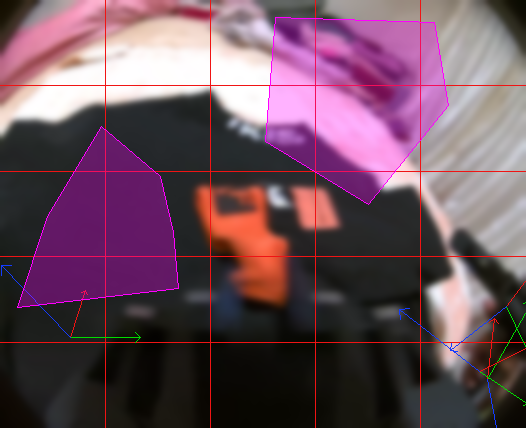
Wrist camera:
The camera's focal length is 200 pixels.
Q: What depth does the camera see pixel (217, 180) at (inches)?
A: About 5.8 inches
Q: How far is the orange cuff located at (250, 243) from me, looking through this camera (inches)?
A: About 4.3 inches
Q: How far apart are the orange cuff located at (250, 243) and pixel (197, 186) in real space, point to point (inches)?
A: About 2.3 inches
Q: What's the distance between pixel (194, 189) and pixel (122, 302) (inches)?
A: About 3.4 inches
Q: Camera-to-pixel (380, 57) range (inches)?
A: About 45.1 inches
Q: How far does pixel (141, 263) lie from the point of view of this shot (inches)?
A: About 3.6 inches
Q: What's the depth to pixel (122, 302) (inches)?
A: About 3.0 inches
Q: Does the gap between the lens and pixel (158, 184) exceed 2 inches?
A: Yes
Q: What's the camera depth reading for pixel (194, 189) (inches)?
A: About 5.2 inches
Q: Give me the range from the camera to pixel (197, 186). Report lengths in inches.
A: About 5.3 inches
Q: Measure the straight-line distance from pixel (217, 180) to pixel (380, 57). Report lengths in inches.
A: About 76.0 inches
